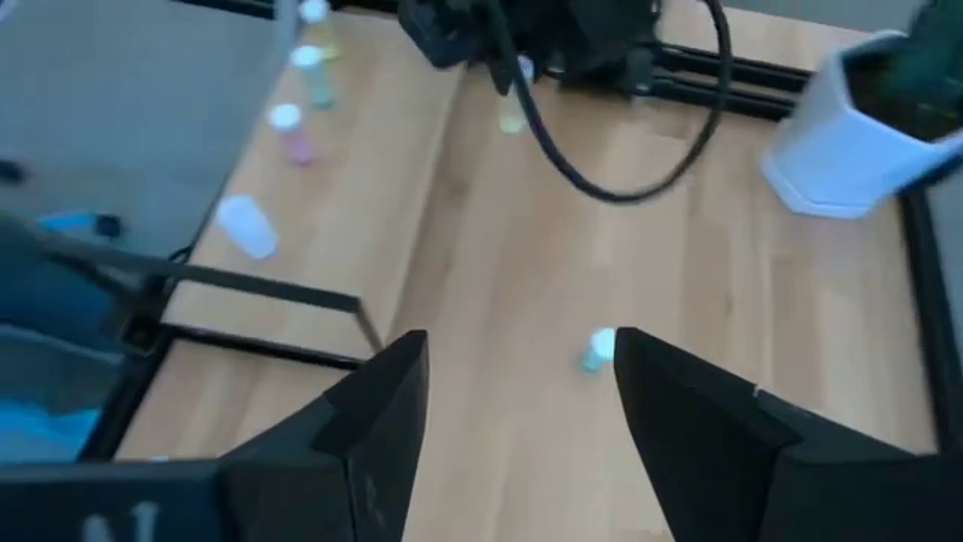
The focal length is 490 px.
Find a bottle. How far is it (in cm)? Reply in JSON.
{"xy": [306, 54], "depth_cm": 47.0}
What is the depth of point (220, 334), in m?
0.42
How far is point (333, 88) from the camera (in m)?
0.54
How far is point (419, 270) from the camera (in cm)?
49.9
